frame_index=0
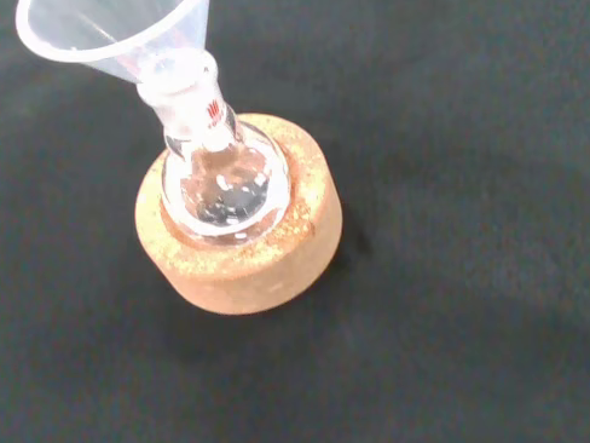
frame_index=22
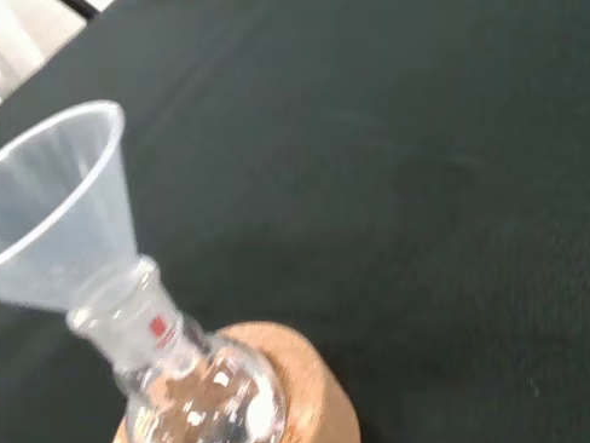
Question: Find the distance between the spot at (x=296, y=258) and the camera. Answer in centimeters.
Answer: The camera is separated from the spot at (x=296, y=258) by 33.6 cm.

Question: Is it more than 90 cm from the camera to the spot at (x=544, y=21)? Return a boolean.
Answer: false

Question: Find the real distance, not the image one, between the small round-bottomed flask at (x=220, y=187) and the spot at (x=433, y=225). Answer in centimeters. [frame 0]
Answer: Measured in 3D, the distance from the small round-bottomed flask at (x=220, y=187) to the spot at (x=433, y=225) is 8.9 cm.

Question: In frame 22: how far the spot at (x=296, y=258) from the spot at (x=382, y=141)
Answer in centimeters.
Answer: The estimated distance from the spot at (x=382, y=141) to the spot at (x=296, y=258) is 8.3 cm.

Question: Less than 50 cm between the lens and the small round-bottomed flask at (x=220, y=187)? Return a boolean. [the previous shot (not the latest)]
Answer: true

